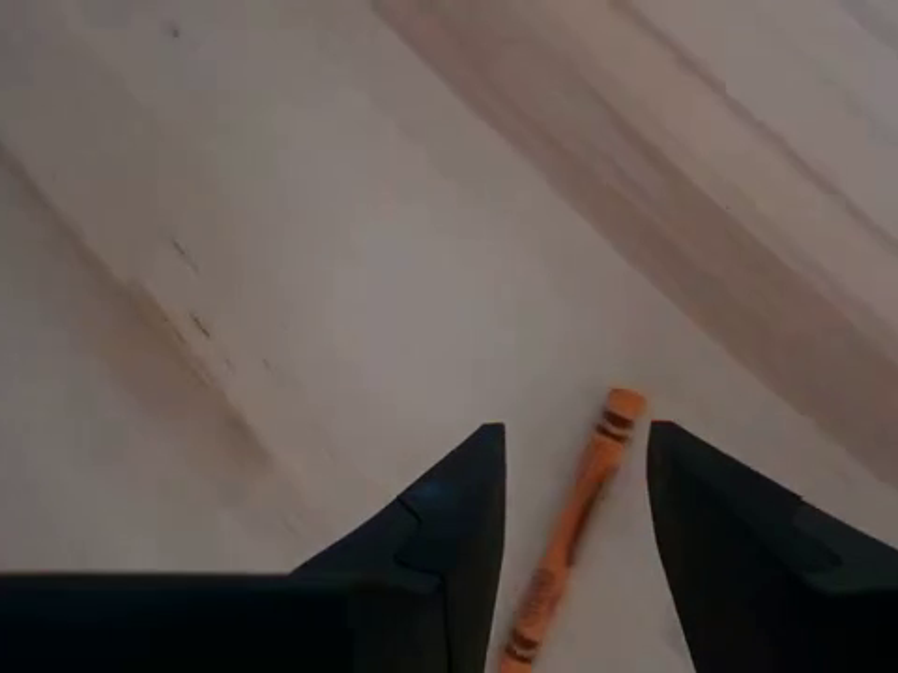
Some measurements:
**Along the gripper's forward direction, how far do the fingertips have left to the orange crayon? Report lengths in millimeters.**
51 mm.

**Lateral offset, tool tip to the orange crayon? Report lengths in millimeters.**
18 mm to the right.

